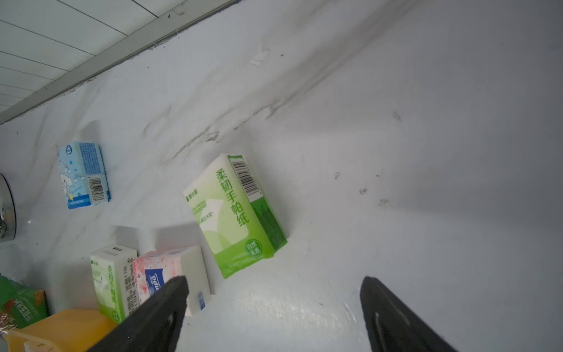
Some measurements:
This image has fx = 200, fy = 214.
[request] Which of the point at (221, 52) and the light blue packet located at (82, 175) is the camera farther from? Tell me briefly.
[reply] The light blue packet located at (82, 175) is further.
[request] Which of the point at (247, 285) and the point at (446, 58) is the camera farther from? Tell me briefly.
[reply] The point at (247, 285) is further.
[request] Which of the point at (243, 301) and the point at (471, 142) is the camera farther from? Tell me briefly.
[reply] The point at (243, 301) is further.
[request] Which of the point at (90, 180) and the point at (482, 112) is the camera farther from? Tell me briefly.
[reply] The point at (90, 180) is further.
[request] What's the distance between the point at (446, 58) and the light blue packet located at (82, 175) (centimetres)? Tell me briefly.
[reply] That's roughly 34.7 centimetres.
